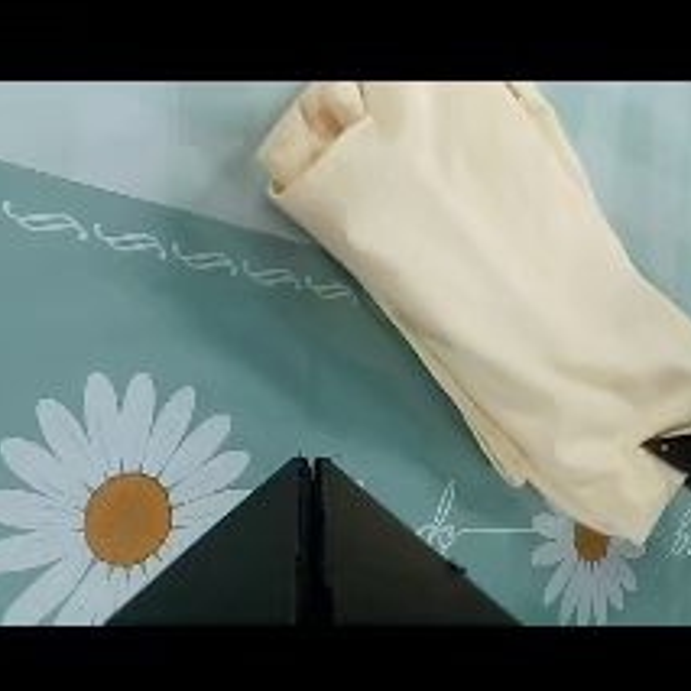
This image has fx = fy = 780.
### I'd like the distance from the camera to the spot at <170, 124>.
Around 33.0 cm.

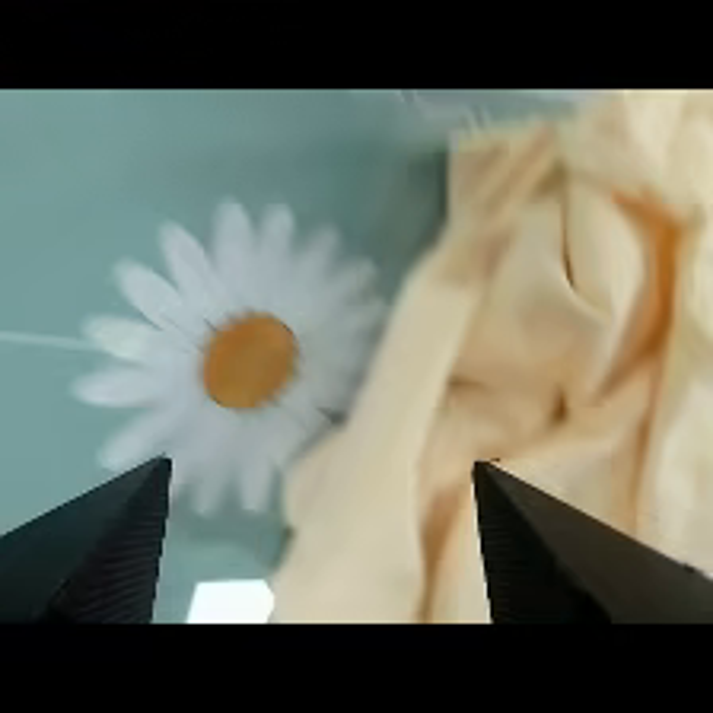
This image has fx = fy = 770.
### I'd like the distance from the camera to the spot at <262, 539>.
Around 29.5 cm.

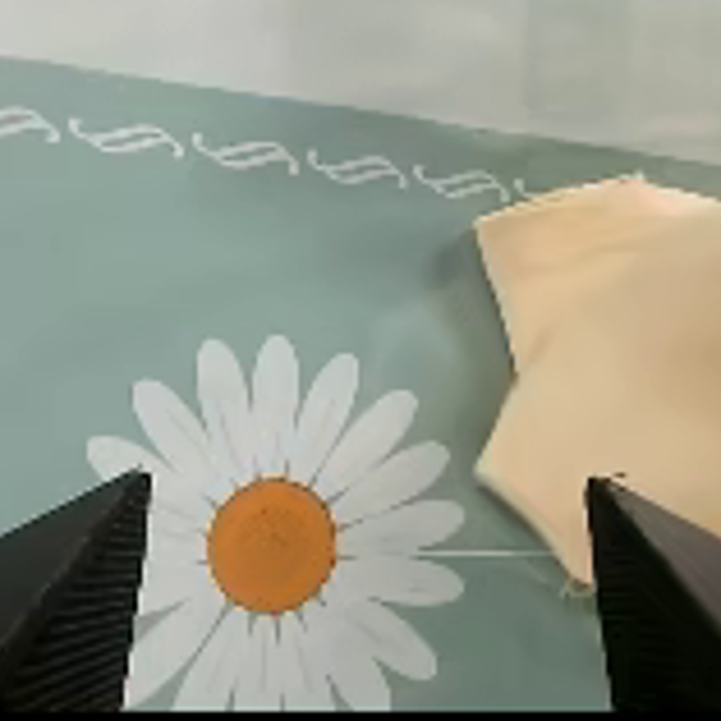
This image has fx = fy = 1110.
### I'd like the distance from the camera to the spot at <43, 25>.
Around 30.5 cm.

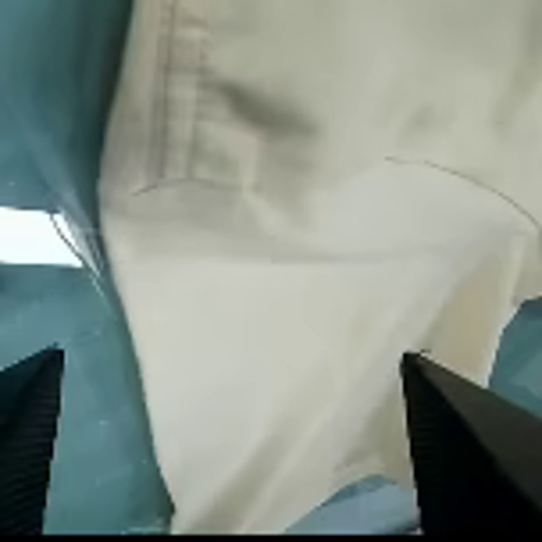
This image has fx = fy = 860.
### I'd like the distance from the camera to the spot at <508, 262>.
Around 32.0 cm.

